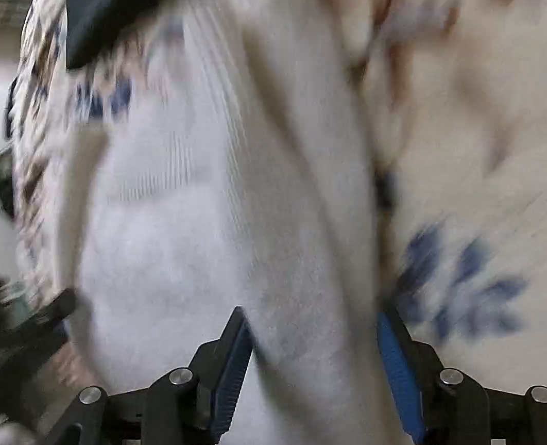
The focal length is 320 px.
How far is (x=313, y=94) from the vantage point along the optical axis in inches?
4.45

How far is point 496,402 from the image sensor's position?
56 millimetres

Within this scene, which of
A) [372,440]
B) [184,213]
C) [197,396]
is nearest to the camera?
[197,396]

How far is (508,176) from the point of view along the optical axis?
0.322ft

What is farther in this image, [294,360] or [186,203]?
[186,203]

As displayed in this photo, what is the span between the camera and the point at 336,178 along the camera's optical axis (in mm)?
112

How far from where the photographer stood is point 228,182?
0.109 meters

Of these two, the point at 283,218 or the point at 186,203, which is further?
the point at 186,203

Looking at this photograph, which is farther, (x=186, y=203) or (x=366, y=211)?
(x=186, y=203)

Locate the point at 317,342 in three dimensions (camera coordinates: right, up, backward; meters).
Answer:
(0.015, -0.042, -0.105)

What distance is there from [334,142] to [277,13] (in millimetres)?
65

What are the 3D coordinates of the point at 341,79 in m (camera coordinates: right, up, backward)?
(0.026, 0.057, -0.114)

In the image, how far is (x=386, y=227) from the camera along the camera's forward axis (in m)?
0.123

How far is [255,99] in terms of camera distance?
112 millimetres

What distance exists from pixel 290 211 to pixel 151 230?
9.9 cm

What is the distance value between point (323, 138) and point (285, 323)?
2.67 inches

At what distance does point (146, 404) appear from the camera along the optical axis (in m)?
0.064

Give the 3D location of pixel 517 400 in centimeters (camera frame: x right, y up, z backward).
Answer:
(6.3, -4.8, -5.4)

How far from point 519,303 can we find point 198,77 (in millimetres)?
161

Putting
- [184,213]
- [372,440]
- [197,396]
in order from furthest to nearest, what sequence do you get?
1. [184,213]
2. [372,440]
3. [197,396]

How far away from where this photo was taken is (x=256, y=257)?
107 millimetres

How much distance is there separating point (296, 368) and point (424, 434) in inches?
2.30
